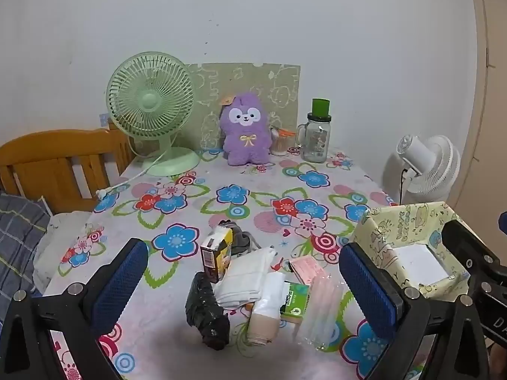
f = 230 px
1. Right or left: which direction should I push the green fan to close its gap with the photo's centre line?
right
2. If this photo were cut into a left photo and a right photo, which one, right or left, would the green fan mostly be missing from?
right
